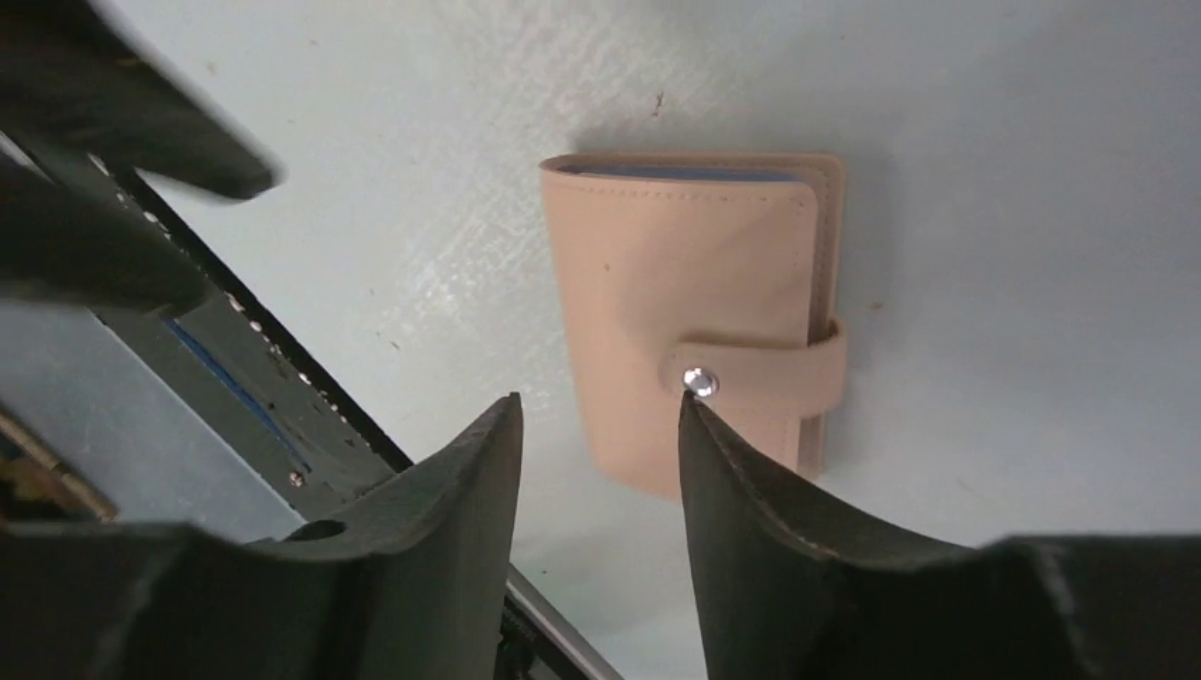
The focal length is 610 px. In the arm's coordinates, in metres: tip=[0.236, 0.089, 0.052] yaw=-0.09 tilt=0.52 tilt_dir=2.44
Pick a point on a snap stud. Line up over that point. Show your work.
Snap stud: at (696, 380)
Spot straight below the gripper: (641, 351)
Gap right in the image ≈ 0.017 m
Gap up in the image ≈ -0.001 m
Image right, in the arm's axes = (cos(yaw), sin(yaw)) = (cos(-0.09), sin(-0.09)) = (0.996, -0.090)
Image up, in the arm's axes = (-sin(yaw), cos(yaw)) = (0.090, 0.996)
Move = gap right × image right + gap up × image up = 0.017 × (0.996, -0.090) + (-0.001) × (0.090, 0.996) = (0.017, -0.003) m
New position = tip + move = (0.236, 0.089) + (0.017, -0.003) = (0.253, 0.086) m
Length of the move = √(0.017² + (-0.003)²) = 0.017 m
Lined up before the move (within 0.02 m)? 0.017 < 0.02, so yes
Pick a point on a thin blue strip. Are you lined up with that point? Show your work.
Thin blue strip: at (680, 173)
Spot straight below the gripper: (641, 351)
Gap right in the image ≈ 0.004 m
Gap up in the image ≈ 0.049 m
Image right, in the arm's axes = (cos(yaw), sin(yaw)) = (cos(-0.09), sin(-0.09)) = (0.996, -0.090)
Image up, in the arm's axes = (-sin(yaw), cos(yaw)) = (0.090, 0.996)
Move = gap right × image right + gap up × image up = 0.004 × (0.996, -0.090) + 0.049 × (0.090, 0.996) = (0.008, 0.048) m
New position = tip + move = (0.236, 0.089) + (0.008, 0.048) = (0.244, 0.137) m
Length of the move = √(0.008² + 0.048²) = 0.049 m
Lined up (within 0.02 m)? 0.049 ≥ 0.02, so no
